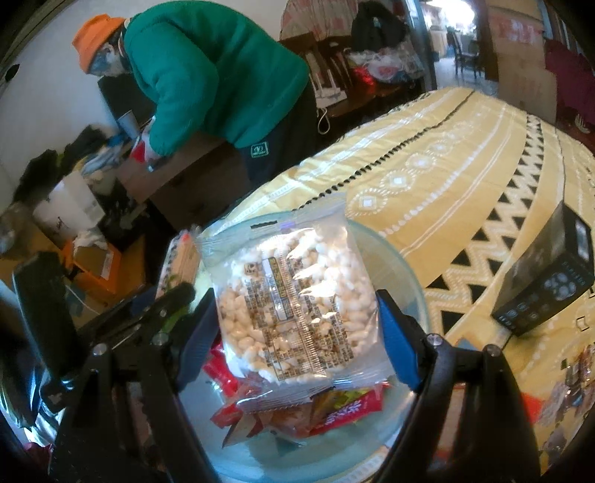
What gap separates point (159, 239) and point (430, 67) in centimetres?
294.6

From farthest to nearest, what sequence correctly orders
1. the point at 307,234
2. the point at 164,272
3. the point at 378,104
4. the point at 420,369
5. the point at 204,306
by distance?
the point at 378,104, the point at 164,272, the point at 307,234, the point at 204,306, the point at 420,369

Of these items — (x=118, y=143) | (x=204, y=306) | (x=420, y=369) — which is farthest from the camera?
(x=118, y=143)

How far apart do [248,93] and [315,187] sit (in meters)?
0.28

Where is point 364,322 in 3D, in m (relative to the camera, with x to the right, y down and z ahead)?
(0.033, 0.040, 0.098)

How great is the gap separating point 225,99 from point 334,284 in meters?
0.52

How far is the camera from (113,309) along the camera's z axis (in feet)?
0.52

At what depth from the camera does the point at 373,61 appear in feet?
4.07

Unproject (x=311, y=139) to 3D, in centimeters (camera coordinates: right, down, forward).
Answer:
(4.8, -27.0, 60.1)

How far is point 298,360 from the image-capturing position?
0.306ft

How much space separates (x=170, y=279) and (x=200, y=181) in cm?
95.1

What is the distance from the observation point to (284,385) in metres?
0.09

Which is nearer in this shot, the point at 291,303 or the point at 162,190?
the point at 291,303

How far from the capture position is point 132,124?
77.4 centimetres

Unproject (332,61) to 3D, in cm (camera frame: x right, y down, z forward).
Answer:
(28.0, -127.7, 129.8)

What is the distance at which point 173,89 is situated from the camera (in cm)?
31.3

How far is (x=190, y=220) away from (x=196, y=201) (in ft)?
0.36

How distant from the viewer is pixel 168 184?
93.0cm

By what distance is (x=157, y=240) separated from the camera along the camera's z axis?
0.95 meters

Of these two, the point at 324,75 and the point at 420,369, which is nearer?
the point at 420,369

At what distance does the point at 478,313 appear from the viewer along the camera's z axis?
0.24 metres

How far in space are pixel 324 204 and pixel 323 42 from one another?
179.3cm

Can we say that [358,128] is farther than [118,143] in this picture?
No
